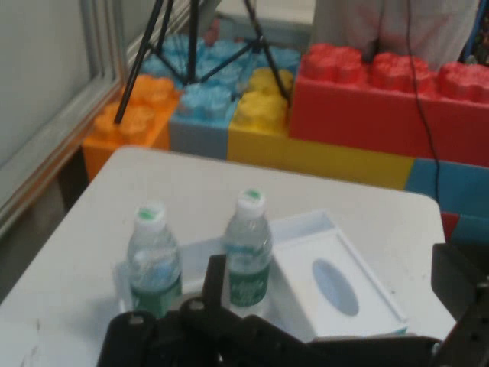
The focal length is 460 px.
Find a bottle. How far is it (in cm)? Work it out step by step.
Pixel: (153, 256)
Edge pixels: (128, 263), (179, 257)
Span in the image = sqrt((179 - 128)**2 + (263 - 257)**2) = 51 px
Physical span ~ 5.5 cm
Depth = focal length * physical span / span in the image = 460 * 5.5 / 51 = 49.6 cm
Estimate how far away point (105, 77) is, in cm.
119.9
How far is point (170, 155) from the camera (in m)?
0.870
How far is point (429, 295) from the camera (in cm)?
65.7
